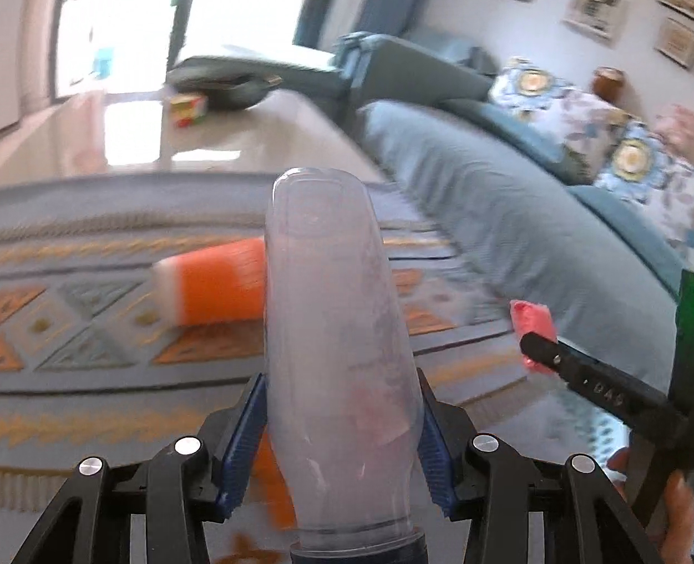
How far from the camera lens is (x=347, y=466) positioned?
8.8cm

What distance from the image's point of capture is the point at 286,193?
146 mm

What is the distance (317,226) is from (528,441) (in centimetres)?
27.4

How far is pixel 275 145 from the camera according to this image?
0.567m

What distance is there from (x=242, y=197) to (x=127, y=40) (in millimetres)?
3511

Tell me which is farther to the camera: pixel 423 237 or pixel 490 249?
pixel 490 249

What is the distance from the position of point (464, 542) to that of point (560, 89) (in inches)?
58.87

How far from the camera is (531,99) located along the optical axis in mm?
1112

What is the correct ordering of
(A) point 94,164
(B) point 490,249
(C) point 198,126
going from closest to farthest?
(A) point 94,164, (C) point 198,126, (B) point 490,249

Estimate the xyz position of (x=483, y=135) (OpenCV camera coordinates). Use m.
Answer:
(0.484, -0.521, 1.064)

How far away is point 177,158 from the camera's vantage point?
1.450 feet

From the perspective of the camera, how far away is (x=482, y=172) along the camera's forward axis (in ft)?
2.620

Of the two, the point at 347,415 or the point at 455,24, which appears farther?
the point at 455,24

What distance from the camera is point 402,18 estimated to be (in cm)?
194.8

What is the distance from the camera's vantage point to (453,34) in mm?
1773

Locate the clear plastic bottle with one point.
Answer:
[333,350]

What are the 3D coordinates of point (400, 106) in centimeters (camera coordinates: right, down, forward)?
(19.7, -63.5, 111.1)

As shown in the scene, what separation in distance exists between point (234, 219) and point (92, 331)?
0.204 m
